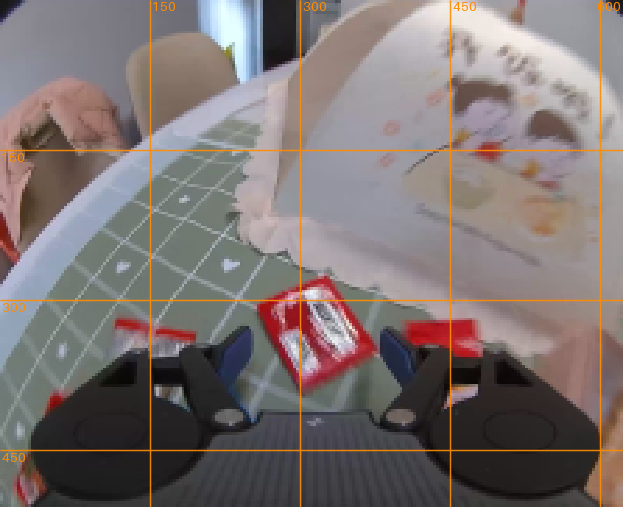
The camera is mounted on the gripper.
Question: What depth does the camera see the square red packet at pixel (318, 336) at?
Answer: The distance between the camera and the square red packet at pixel (318, 336) comes out to 7 in.

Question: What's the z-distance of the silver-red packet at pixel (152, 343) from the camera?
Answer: The depth at the silver-red packet at pixel (152, 343) is 7 in.

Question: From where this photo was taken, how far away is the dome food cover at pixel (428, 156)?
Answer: The dome food cover at pixel (428, 156) has a depth from the camera of 7 in.

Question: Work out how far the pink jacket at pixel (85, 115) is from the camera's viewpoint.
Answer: The depth of the pink jacket at pixel (85, 115) is 23 in.

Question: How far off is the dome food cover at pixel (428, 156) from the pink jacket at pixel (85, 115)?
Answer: As the crow flies, the pink jacket at pixel (85, 115) to the dome food cover at pixel (428, 156) is 37 in.

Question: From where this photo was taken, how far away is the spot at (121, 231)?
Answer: The camera is separated from the spot at (121, 231) by 9 in.

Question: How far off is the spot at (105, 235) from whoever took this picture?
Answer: Relative to the camera, the spot at (105, 235) sits at a depth of 9 in.

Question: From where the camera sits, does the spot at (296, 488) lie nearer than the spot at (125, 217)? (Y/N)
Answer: Y

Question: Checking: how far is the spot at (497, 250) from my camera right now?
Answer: The spot at (497, 250) lies at roughly 7 in from the camera.

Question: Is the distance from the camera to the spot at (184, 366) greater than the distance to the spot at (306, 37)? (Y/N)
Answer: N

